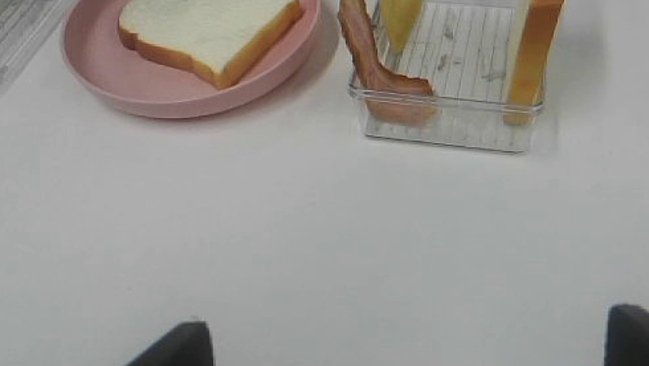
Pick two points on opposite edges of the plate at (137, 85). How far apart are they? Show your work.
Physical span ≈ 19.9 cm
Edge pixels: (64, 31), (315, 31)
Span in the image = 315 - 64 = 251 px
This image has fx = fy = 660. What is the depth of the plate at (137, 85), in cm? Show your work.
Depth = focal length · physical span / span in the image = 660 · 19.9 / 251 = 52.3 cm
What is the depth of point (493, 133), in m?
0.460
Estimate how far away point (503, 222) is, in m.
0.431
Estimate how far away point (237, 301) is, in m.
0.399
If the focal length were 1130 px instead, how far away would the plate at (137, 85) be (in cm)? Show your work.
Depth = focal length · physical span / span in the image = 1130 · 19.9 / 251 = 89.6 cm
